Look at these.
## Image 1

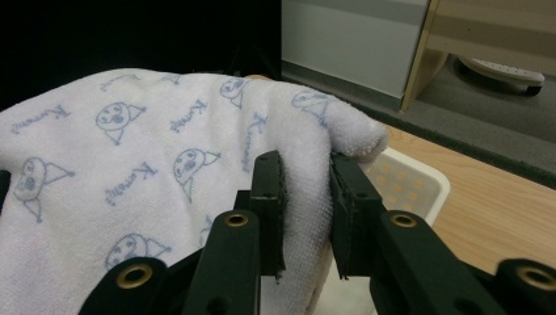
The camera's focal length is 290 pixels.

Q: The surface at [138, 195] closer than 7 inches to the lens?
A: Yes.
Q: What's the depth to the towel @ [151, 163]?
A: That's 5.4 inches.
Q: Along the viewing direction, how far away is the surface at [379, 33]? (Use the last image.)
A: 46.9 inches from the camera.
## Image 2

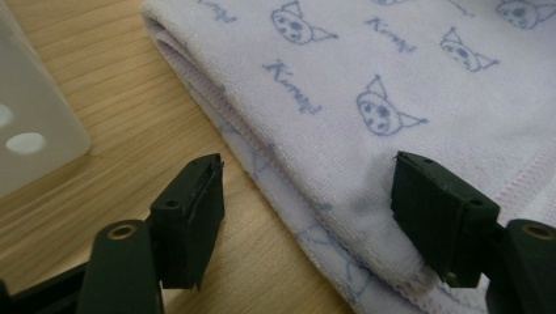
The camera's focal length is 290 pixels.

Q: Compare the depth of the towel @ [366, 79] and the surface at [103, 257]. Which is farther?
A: The towel @ [366, 79] is further away.
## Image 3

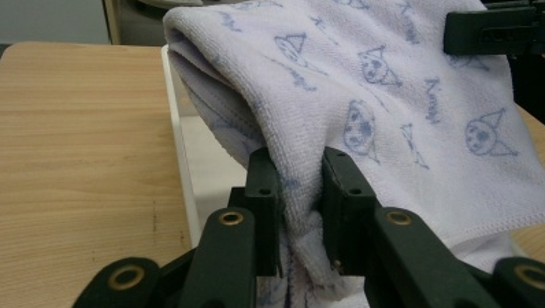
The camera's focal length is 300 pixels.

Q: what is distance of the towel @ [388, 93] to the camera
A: Estimated at 6.5 inches.
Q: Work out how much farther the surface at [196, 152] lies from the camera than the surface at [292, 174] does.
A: That's about 8.1 inches.
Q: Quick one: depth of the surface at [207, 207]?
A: 10.2 inches, roughly.
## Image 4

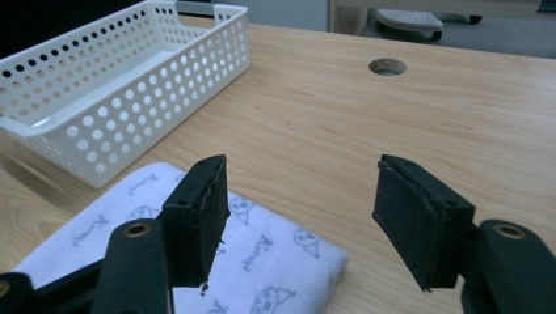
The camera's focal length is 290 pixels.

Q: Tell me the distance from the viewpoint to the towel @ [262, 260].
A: The camera is 7.3 inches from the towel @ [262, 260].
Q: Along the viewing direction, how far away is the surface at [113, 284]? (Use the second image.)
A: The depth is 2.0 inches.
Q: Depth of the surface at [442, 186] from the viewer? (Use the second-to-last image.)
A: Depth: 6.5 inches.
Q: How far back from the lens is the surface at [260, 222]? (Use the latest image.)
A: It's roughly 8.1 inches from the lens.
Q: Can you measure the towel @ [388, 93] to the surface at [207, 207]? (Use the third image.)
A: They're about 6.8 inches apart.
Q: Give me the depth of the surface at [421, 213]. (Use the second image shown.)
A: Approximately 2.9 inches.
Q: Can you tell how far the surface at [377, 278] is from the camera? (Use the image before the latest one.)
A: Somewhere near 2.9 inches.
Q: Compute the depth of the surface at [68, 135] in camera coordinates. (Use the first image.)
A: Roughly 5.9 inches.
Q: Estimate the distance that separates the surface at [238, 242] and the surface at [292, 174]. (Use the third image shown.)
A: Straight line: 1.4 inches.
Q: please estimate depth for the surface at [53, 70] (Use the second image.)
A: Approximately 5.1 inches.
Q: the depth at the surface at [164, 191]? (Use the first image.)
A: The surface at [164, 191] sits about 4.9 inches away.
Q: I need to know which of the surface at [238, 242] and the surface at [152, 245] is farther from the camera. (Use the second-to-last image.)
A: That would be the surface at [152, 245].
